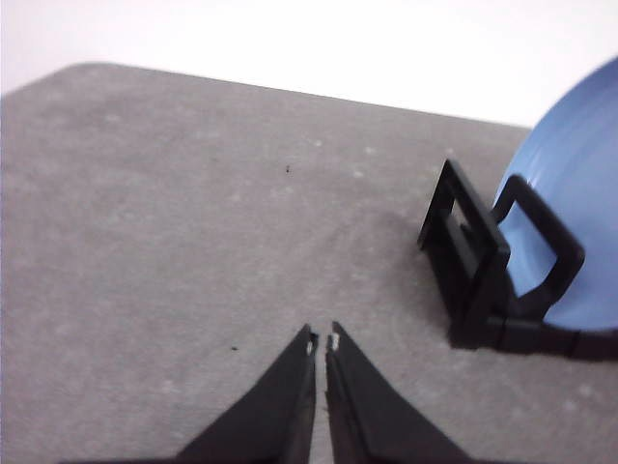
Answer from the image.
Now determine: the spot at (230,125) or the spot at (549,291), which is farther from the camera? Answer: spot at (230,125)
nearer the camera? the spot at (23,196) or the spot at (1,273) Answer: spot at (1,273)
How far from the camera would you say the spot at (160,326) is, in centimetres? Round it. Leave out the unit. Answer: 27
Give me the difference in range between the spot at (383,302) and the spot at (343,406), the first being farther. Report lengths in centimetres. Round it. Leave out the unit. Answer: 23
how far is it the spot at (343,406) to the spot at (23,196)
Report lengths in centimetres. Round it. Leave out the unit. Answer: 37
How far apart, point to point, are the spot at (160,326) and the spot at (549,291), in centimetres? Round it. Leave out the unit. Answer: 24
